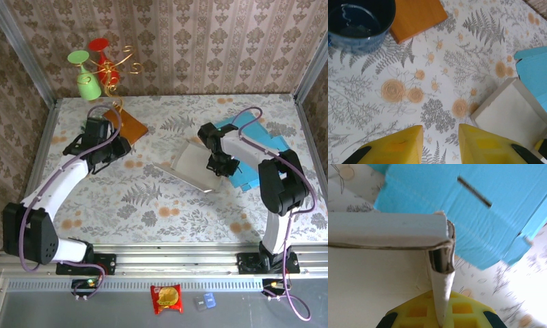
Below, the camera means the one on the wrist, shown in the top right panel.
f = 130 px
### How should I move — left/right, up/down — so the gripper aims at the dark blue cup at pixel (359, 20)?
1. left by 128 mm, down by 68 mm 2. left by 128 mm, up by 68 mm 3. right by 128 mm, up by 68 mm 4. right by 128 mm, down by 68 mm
2

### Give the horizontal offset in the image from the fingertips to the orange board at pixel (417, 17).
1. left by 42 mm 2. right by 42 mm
1

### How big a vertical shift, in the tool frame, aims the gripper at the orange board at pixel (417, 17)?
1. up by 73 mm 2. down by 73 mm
1

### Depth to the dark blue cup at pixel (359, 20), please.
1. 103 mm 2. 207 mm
2

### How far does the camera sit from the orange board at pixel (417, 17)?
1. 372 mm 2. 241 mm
2

